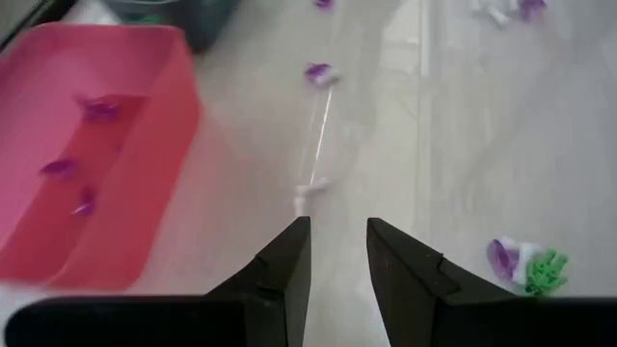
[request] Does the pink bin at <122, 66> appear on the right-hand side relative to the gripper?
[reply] No.
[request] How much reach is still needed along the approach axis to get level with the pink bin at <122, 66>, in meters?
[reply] 0.175 m or so.
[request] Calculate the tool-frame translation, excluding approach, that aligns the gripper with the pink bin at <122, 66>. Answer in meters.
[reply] Move the gripper 0.167 m left and 0.054 m up.
